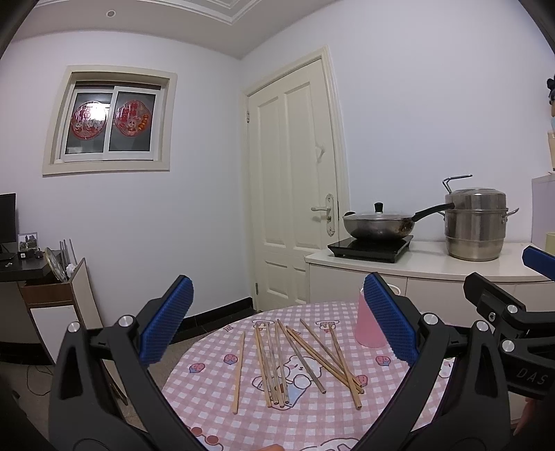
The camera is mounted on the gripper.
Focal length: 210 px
- The round bench @ column 381, row 384: less than 10 centimeters from camera? Reply YES or NO.
- NO
- From the camera's point of view, which is nearer: the wok @ column 378, row 226 or the spot at pixel column 298, row 350?
- the spot at pixel column 298, row 350
- I need to know: is the spot at pixel column 224, row 45 nearer the camera than the chopsticks @ column 303, row 360 is? Reply YES or NO.
- NO
- Camera-wise, the spot at pixel column 431, row 63 or the spot at pixel column 205, row 82, which is closer?
- the spot at pixel column 431, row 63
- Need depth of the spot at pixel column 283, row 168 from the camera. Roughly is fine.
- approx. 155 centimeters
- Straight-line distance, the chopsticks @ column 303, row 360 to the wok @ column 378, row 226? Roughly is fine.
- approx. 56 centimeters
- Give me the range from the camera to the spot at pixel column 257, row 67. Roughly is fine.
- approx. 167 centimeters
